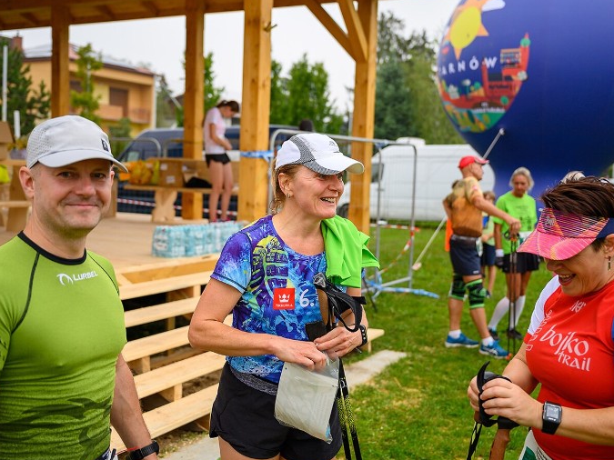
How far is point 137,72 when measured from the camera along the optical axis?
53.3 m

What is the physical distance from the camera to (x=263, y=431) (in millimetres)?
2330

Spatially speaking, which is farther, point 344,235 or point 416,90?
point 416,90

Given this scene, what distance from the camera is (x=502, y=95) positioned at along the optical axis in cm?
1126

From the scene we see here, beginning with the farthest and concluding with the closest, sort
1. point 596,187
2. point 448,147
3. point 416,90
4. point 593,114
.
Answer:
point 416,90 → point 448,147 → point 593,114 → point 596,187

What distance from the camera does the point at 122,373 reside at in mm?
2168

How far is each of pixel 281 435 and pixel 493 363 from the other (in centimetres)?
486

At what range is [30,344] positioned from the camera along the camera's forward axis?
66.0 inches

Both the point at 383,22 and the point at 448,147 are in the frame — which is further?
the point at 383,22

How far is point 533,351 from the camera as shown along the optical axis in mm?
2234

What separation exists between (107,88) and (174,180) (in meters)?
46.4

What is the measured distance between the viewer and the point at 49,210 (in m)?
1.79

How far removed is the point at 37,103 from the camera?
31532mm

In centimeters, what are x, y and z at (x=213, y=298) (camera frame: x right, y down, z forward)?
(-32, 24, 229)

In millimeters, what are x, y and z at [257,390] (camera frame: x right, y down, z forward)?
(-174, 570, 2344)

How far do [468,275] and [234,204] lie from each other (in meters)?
8.51

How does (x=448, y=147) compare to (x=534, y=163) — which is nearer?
(x=534, y=163)

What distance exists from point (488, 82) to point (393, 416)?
7.69m

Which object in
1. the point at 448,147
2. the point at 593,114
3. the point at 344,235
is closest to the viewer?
the point at 344,235

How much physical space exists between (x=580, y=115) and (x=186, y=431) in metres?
9.01

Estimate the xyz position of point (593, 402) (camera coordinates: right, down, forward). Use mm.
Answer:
(865, 521, 1989)

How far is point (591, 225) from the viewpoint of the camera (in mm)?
2008

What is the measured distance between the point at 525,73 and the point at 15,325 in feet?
35.0
